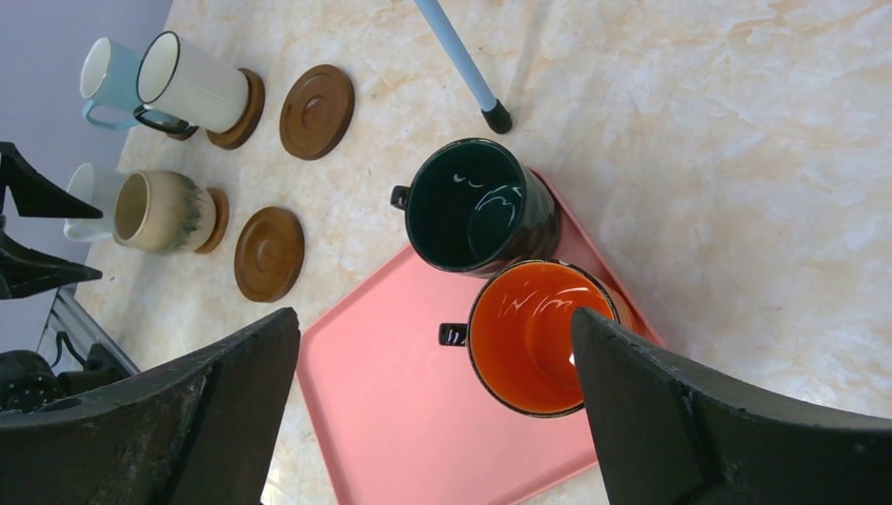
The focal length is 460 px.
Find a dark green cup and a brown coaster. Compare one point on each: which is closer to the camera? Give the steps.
Dark green cup: pixel (478, 205), depth ≈ 36.6 cm
Brown coaster: pixel (317, 107), depth ≈ 51.1 cm
Compare the depths: 36.6 < 51.1
Closer: dark green cup
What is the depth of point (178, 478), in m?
0.080
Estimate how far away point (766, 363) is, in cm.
26.7
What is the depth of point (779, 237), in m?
0.274
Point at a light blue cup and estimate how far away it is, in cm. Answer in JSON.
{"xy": [109, 71], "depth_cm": 55.8}
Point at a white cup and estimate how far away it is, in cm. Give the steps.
Pixel: (190, 86)
Opposite edges: (175, 115), (210, 54)
Apparent size = sqrt((210 - 175)^2 + (115 - 54)^2) = 70 px
Real size ≈ 8.2 cm
Depth = focal length * real size / apparent size = 460 * 8.2 / 70 = 53.9 cm
